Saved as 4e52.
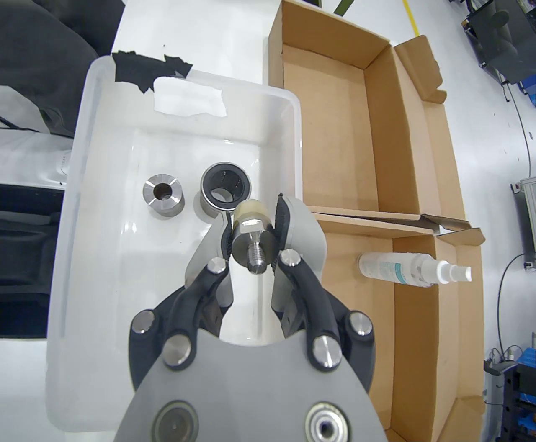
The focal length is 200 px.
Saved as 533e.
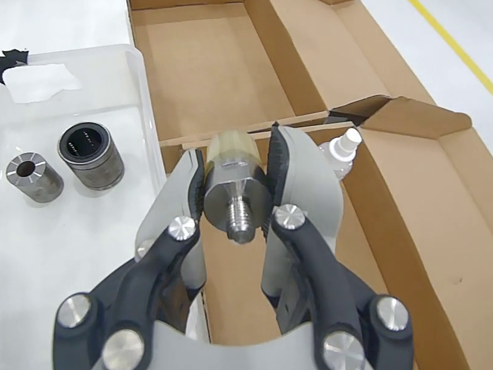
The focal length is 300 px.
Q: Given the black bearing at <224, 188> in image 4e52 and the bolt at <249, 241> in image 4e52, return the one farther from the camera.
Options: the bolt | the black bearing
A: the black bearing
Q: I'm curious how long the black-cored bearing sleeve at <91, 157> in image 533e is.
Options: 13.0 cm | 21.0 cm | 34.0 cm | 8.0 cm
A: 8.0 cm
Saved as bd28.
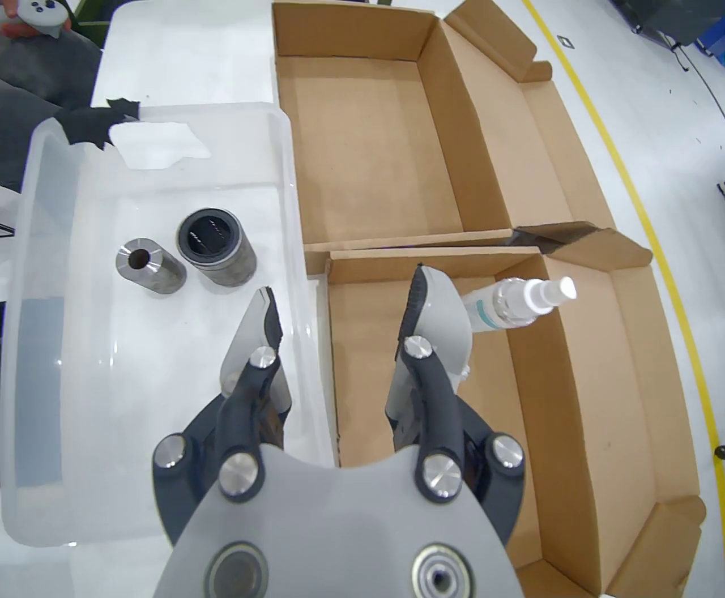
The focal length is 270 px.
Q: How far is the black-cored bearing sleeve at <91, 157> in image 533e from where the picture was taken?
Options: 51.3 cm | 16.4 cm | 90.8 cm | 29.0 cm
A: 29.0 cm
